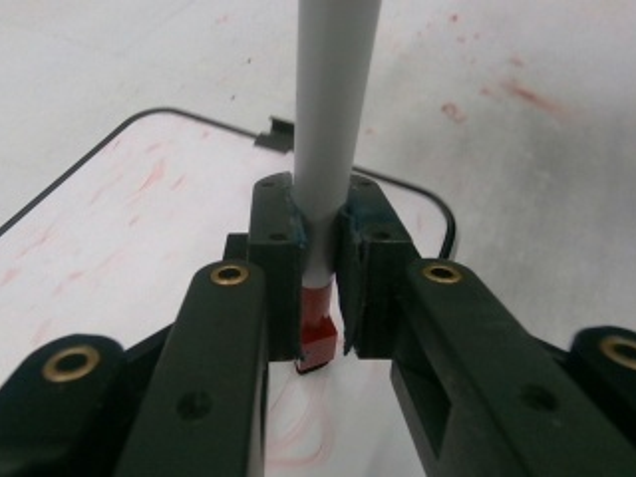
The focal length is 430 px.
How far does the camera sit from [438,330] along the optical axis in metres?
0.07

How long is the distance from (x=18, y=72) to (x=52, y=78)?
2.4cm

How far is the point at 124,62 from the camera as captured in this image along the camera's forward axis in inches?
9.77

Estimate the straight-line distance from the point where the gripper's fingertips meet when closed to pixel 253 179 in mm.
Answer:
85

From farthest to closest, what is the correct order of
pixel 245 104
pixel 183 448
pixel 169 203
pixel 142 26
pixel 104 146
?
pixel 142 26 > pixel 245 104 > pixel 104 146 > pixel 169 203 > pixel 183 448

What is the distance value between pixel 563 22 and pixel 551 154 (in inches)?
5.52

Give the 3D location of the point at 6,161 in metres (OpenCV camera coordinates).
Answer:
(-0.146, -0.036, 0.192)

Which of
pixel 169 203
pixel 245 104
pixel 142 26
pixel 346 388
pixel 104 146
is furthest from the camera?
pixel 142 26

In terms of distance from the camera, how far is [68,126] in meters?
0.21

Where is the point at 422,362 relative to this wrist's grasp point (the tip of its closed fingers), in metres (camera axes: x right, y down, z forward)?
(0.020, 0.026, -0.031)

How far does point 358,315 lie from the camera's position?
85 millimetres

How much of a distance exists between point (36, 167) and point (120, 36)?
12.3 centimetres

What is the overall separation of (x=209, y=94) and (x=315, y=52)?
17.3 cm

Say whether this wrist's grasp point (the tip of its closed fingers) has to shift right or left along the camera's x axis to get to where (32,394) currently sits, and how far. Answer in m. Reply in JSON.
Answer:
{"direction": "left", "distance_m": 0.034}

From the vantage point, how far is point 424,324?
69mm

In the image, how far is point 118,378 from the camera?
0.06m

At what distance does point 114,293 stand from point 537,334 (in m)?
0.15

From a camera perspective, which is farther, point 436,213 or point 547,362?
point 436,213

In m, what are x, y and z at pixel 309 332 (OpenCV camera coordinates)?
(-0.003, 0.024, 0.111)

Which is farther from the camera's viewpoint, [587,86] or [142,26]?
[142,26]

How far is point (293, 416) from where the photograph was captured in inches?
4.96

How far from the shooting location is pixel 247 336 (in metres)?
0.06

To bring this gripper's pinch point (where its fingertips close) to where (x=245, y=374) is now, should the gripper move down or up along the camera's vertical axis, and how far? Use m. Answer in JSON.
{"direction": "down", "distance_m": 0.022}

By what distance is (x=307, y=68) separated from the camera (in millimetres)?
76

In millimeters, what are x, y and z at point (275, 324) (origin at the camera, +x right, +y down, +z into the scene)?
(-8, 17, 84)

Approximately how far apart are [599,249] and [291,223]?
0.466 ft

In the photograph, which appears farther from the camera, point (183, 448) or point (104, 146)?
point (104, 146)
